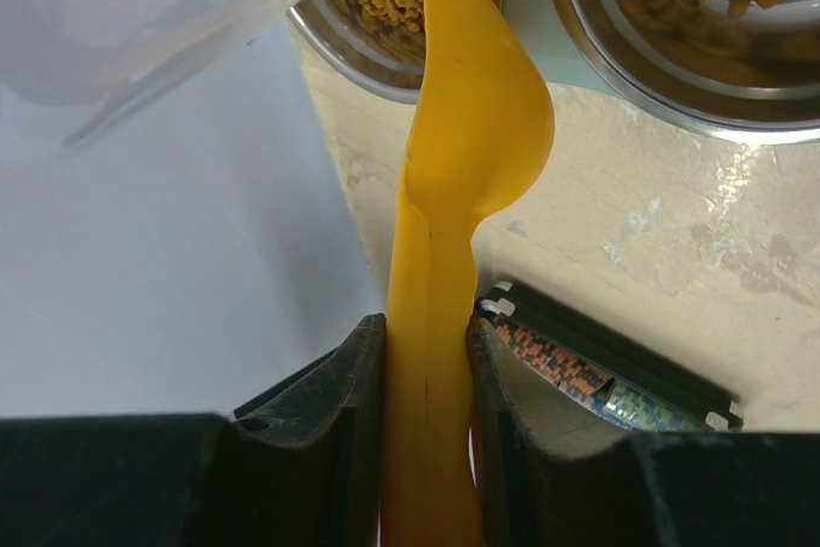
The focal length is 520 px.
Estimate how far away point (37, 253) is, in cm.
31.3
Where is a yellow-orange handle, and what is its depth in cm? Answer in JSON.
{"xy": [429, 493], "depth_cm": 10.7}
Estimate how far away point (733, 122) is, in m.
0.17
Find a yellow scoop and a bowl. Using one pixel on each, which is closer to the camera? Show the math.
Yellow scoop: pixel (481, 135), depth ≈ 14.5 cm
Bowl: pixel (372, 50), depth ≈ 26.5 cm
Comparison: 14.5 < 26.5
Answer: yellow scoop
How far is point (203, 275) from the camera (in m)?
0.43
